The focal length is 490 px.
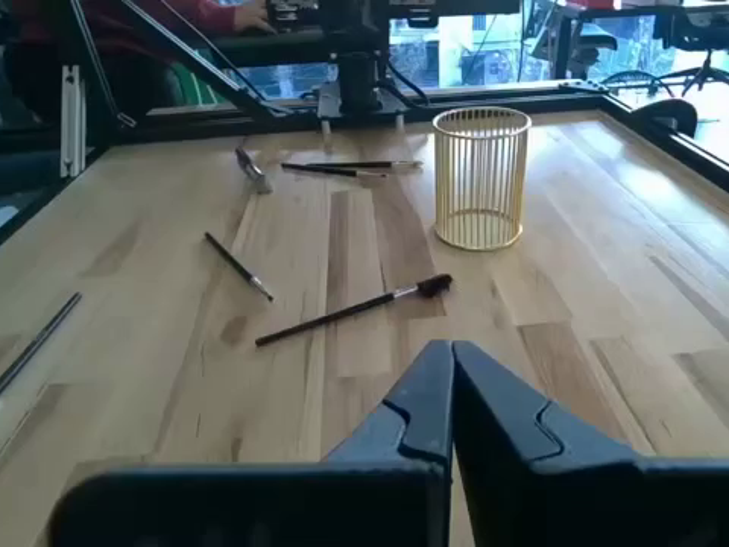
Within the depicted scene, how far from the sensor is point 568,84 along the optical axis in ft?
2.515

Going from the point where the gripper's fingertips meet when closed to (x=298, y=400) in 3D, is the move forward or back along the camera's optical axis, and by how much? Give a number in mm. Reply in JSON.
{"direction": "forward", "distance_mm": 188}

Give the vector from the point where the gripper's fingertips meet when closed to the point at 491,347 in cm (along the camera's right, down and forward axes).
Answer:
(6.3, 2.9, 21.0)

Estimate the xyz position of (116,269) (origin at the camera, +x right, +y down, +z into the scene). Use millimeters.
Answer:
(-212, -3, 442)

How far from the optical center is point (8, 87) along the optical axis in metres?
0.742

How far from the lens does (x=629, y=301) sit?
0.342m

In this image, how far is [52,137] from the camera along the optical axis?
0.711 meters

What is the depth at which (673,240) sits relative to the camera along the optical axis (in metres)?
0.404

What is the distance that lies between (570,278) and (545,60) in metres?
3.059

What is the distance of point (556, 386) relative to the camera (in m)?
0.283

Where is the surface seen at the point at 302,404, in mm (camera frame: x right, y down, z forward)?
(-35, 77, 293)

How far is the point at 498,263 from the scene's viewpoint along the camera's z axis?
0.399 m

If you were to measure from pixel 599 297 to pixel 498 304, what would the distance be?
0.075 m

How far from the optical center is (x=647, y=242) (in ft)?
1.329

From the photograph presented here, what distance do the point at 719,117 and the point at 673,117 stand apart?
327.3cm

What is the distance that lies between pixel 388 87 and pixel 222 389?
0.545m

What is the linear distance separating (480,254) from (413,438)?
363 mm

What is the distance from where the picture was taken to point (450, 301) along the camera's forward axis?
14.25 inches

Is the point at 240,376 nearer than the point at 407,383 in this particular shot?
No

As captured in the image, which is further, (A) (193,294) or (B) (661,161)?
(B) (661,161)

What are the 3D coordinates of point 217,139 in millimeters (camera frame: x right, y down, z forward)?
(-208, -192, 726)

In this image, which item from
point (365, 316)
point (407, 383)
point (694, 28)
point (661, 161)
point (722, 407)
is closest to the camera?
point (407, 383)

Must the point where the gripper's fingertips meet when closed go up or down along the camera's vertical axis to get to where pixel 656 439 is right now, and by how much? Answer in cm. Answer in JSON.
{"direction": "down", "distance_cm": 6.9}

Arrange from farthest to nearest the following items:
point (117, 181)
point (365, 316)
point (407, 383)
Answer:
point (117, 181), point (365, 316), point (407, 383)

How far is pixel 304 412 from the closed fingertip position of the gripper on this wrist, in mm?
199

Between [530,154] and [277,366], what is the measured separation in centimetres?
42.9

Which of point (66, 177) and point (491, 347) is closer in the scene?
point (491, 347)
